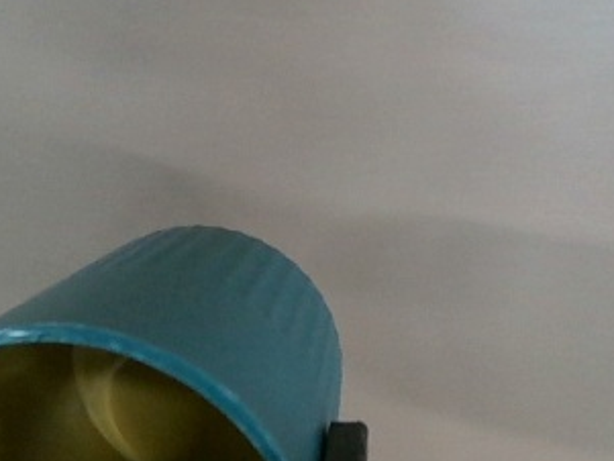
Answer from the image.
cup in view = true
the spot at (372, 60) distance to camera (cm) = 27.4
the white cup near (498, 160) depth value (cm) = not in the image
